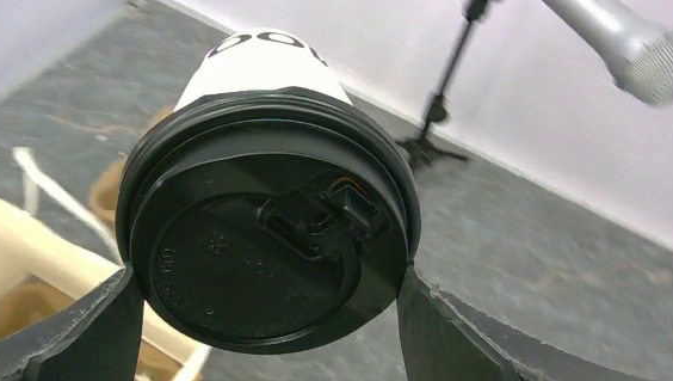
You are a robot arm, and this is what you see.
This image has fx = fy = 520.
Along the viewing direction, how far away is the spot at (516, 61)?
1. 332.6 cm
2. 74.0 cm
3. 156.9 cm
2. 74.0 cm
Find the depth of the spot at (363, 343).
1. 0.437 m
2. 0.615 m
2. 0.615 m
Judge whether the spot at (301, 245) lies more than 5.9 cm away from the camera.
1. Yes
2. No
1. Yes
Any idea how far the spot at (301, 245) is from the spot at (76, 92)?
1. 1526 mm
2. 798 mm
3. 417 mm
2. 798 mm
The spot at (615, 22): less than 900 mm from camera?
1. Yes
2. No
1. Yes
